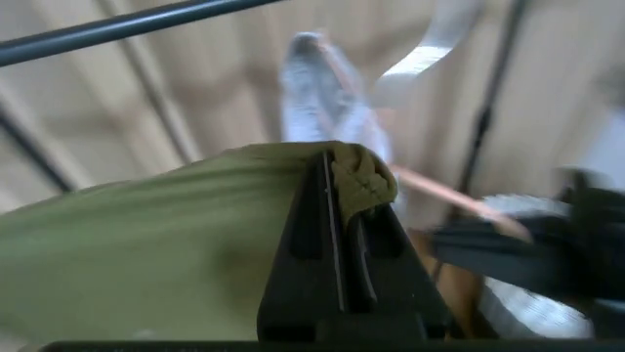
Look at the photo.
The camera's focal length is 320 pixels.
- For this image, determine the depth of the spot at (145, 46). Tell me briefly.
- 57.9 centimeters from the camera.
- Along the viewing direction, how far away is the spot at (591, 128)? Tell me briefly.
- About 93.0 centimeters from the camera.
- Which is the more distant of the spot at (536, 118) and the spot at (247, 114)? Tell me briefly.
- It would be the spot at (536, 118).
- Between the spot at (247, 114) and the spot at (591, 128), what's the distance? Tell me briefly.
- Approximately 100.5 centimeters.
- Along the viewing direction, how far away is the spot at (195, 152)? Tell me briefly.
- 76.5 centimeters or so.
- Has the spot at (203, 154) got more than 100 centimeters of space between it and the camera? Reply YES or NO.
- NO
